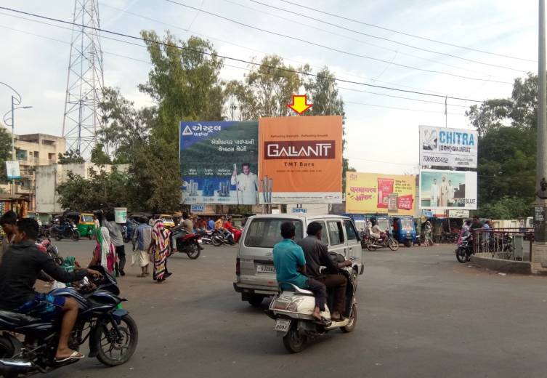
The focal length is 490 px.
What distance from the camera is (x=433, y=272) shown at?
613 inches

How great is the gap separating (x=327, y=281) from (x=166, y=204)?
2880 cm

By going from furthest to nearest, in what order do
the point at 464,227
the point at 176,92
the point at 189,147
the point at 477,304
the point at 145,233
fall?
the point at 176,92, the point at 189,147, the point at 464,227, the point at 145,233, the point at 477,304

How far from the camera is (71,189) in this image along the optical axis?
38688 millimetres

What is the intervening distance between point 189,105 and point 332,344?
39184 millimetres

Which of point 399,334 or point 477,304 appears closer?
point 399,334

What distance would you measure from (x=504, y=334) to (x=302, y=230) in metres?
3.54

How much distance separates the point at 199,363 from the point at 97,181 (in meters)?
36.0

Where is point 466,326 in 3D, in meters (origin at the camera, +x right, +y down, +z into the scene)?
(3.02, 2.15, 7.65)

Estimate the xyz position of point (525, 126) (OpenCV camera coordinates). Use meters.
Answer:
(28.62, -7.05, 55.38)

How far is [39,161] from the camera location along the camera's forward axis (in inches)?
2820

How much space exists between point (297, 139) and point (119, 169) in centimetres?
2257

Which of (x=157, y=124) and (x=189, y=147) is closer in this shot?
(x=189, y=147)

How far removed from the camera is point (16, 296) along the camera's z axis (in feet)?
16.1

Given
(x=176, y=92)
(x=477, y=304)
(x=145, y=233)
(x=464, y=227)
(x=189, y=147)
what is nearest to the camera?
(x=477, y=304)

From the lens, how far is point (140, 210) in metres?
36.0

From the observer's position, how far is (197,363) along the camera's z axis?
5758 mm

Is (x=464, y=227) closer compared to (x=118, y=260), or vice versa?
(x=118, y=260)

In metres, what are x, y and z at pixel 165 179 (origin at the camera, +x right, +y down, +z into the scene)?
(-7.64, -0.64, 34.44)

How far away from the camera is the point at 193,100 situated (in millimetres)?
43812

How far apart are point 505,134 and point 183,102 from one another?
32.9 meters

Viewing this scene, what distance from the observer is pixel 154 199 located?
1324 inches

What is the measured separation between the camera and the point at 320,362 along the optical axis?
580cm
